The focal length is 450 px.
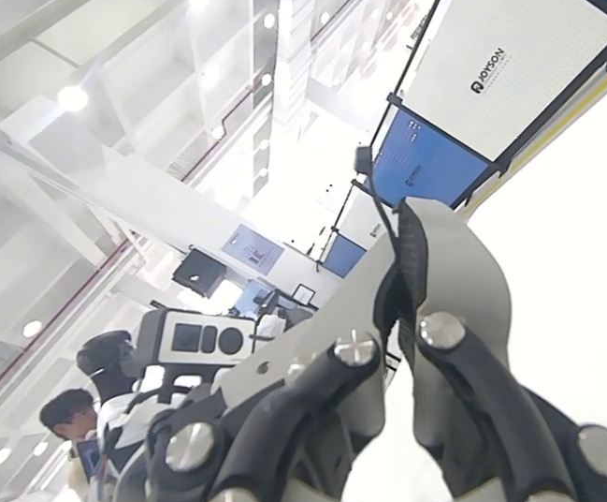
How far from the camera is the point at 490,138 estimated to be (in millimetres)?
2784

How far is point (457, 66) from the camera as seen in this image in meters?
2.543

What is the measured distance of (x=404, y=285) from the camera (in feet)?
0.372

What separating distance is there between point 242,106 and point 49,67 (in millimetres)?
2728

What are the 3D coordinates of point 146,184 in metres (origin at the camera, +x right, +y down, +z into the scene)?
(-1.418, -0.673, 4.535)

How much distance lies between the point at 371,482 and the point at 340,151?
570.3 centimetres

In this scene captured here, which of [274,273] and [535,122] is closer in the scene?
[535,122]

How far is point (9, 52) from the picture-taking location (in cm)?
395.8

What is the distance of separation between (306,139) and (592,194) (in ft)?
19.966

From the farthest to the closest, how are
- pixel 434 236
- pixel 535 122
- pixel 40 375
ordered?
pixel 40 375 > pixel 535 122 > pixel 434 236

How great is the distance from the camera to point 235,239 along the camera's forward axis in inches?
185.46

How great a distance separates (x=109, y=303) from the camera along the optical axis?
6.108 meters

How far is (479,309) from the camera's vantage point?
0.305 ft

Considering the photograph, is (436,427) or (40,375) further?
(40,375)

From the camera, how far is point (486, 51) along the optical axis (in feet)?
7.685

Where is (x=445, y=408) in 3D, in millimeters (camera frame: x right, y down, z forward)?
(30, 32, 82)

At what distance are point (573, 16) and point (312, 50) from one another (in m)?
4.732

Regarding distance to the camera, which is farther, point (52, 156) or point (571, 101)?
point (52, 156)

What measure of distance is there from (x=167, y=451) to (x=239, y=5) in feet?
19.723

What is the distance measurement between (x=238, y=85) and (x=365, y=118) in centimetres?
179.0

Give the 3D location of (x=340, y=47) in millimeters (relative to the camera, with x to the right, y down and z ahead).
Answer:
(622, -2992, 6082)

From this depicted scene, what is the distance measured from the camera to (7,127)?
376.8cm

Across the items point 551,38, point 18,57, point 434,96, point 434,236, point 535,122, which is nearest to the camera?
point 434,236
